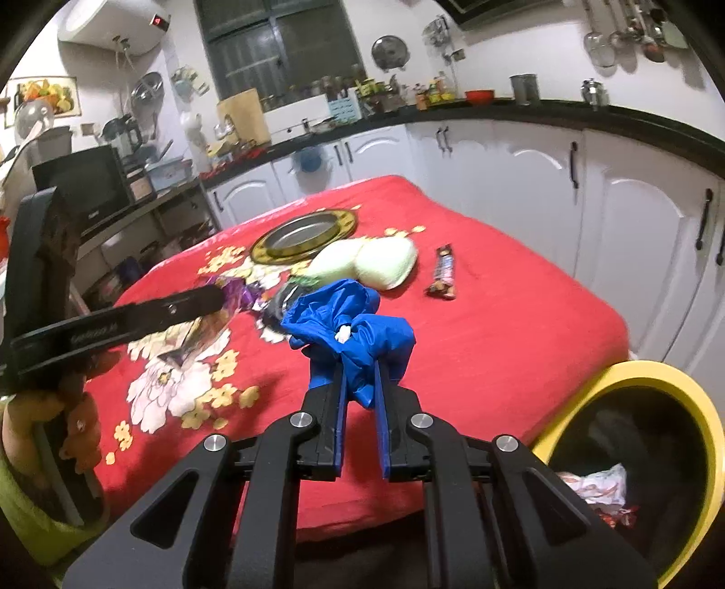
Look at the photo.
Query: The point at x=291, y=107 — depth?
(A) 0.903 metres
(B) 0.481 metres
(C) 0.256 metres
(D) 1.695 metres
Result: (D) 1.695 metres
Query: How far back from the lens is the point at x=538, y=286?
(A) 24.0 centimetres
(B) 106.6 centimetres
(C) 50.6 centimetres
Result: (A) 24.0 centimetres
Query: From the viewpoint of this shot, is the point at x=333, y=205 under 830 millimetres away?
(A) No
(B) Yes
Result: (B) Yes
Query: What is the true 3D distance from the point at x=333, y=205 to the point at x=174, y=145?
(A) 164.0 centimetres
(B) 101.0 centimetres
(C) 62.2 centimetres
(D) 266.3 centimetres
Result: (A) 164.0 centimetres
